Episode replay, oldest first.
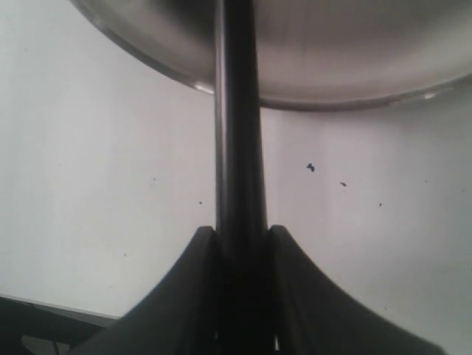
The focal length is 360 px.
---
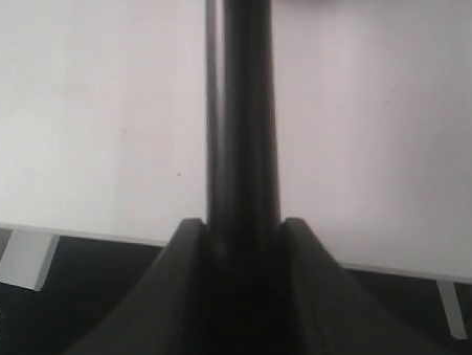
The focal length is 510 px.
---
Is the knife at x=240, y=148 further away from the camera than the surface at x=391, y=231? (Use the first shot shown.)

no

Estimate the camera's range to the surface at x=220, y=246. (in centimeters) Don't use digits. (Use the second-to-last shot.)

ten centimetres

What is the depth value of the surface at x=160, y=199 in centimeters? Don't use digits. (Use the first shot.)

sixteen centimetres

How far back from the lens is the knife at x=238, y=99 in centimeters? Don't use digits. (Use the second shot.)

ten centimetres

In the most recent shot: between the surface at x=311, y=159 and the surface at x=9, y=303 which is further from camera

the surface at x=9, y=303

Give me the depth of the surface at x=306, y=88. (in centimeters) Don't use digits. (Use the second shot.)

thirteen centimetres

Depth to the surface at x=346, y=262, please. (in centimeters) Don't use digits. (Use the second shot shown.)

fourteen centimetres

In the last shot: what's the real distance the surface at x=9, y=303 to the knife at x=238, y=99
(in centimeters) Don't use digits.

twenty-nine centimetres

